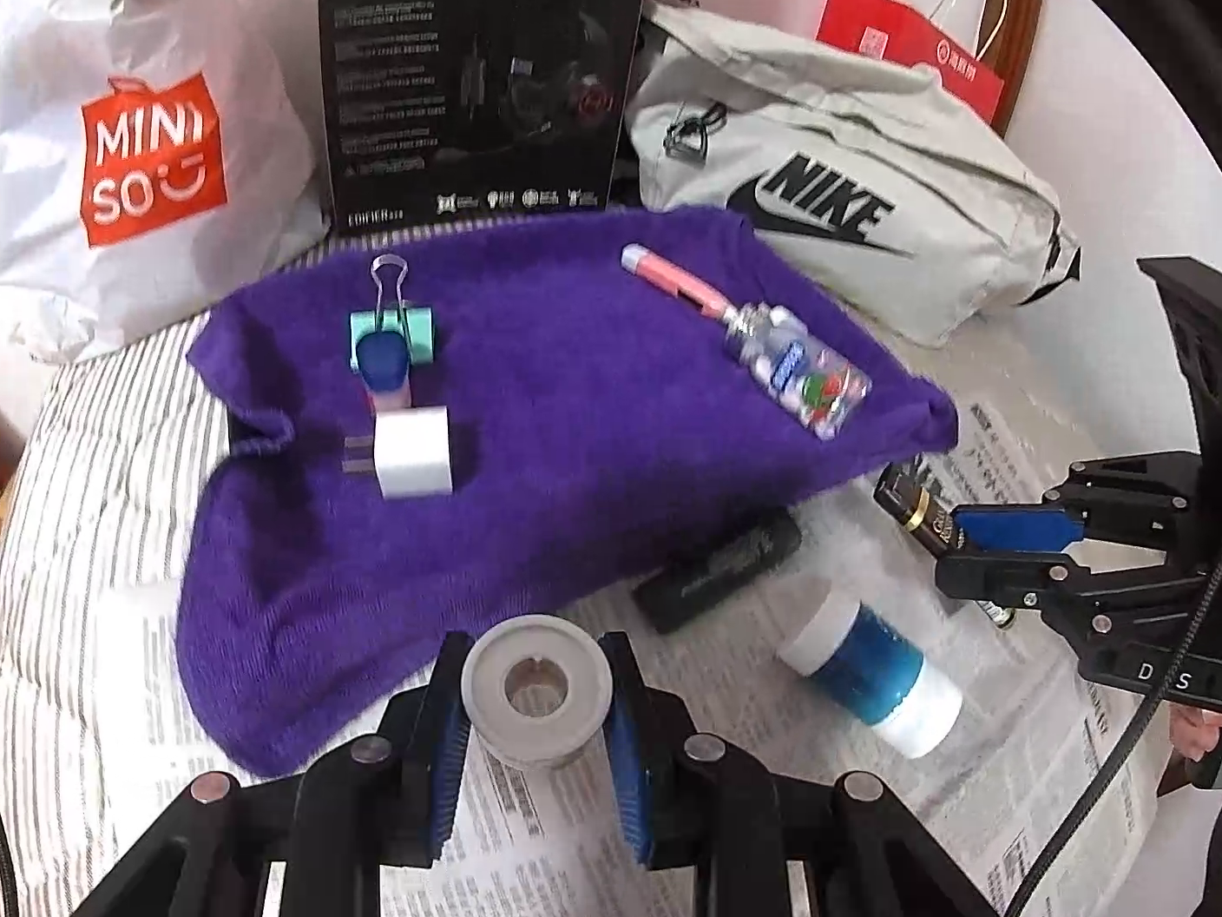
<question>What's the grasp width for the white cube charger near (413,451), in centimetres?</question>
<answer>2.8cm</answer>
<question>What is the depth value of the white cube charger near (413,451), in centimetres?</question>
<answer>The camera is 19.3cm from the white cube charger near (413,451).</answer>
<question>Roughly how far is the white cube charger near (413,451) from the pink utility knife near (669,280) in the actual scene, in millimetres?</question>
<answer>roughly 208mm</answer>
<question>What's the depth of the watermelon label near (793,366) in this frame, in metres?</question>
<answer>The camera is 0.241m from the watermelon label near (793,366).</answer>
